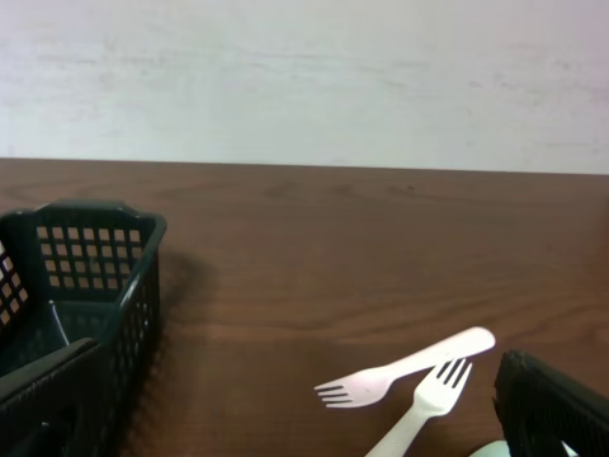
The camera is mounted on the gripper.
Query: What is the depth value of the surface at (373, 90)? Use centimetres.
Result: 56.5
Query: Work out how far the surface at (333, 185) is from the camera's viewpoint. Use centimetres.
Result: 57.1
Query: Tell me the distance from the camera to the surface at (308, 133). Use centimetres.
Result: 59.5
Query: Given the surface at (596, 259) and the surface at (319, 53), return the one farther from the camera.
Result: surface at (319, 53)
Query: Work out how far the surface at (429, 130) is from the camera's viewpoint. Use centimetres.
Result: 60.1
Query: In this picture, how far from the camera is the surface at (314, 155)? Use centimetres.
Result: 61.3
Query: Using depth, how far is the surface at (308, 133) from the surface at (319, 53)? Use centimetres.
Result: 11.0
